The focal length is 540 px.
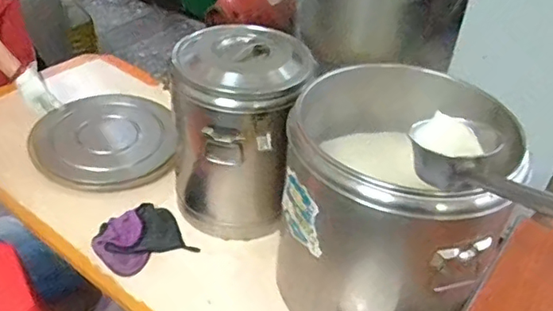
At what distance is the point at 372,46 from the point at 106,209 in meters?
1.28

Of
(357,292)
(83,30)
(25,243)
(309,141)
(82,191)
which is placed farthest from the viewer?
(83,30)

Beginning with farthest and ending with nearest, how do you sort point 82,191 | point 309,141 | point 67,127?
point 67,127
point 82,191
point 309,141

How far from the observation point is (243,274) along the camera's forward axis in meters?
1.12

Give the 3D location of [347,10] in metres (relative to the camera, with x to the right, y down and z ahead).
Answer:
(0.266, -0.543, 2.032)

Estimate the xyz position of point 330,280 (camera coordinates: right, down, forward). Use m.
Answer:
(0.089, 0.208, 0.902)

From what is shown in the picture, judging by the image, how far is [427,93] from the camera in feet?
3.55

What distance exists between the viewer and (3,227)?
1.52 m

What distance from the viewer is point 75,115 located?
141.9cm

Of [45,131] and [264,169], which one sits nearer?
[264,169]

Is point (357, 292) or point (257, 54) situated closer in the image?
point (357, 292)

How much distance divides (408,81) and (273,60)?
0.890 ft

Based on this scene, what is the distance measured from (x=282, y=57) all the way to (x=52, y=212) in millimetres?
619

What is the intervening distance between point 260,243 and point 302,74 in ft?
1.23

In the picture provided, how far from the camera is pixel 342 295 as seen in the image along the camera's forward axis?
0.91 meters

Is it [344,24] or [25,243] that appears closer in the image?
[25,243]

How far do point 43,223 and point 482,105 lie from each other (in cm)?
94.7

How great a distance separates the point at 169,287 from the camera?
1.08 metres

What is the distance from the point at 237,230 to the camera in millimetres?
1178

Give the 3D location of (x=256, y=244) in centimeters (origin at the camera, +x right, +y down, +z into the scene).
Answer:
(-4.4, 19.3, 117.2)

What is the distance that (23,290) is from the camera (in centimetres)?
128.6

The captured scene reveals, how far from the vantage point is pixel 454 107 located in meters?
1.06

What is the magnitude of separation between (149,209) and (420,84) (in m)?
0.63
